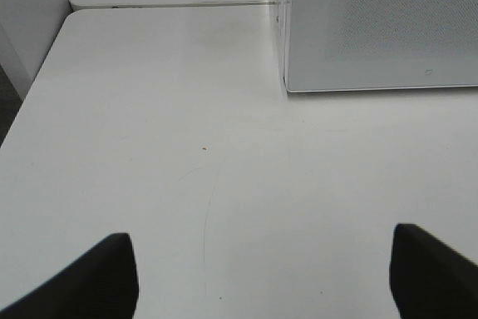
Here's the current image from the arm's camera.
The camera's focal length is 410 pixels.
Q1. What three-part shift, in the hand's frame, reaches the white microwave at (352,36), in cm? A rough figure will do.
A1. right: 11, up: 4, forward: 39

